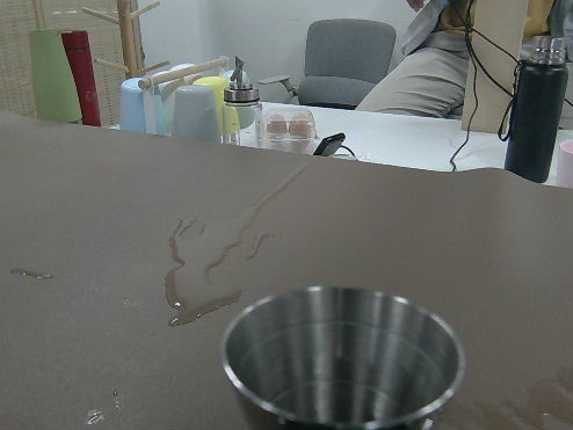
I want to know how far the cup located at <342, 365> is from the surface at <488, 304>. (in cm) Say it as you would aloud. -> Eighteen centimetres
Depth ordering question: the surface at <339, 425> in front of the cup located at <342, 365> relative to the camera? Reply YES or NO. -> YES
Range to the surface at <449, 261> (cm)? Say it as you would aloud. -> Forty-three centimetres
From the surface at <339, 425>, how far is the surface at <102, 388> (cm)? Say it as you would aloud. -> Eighteen centimetres
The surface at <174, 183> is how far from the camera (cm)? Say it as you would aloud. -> Sixty centimetres
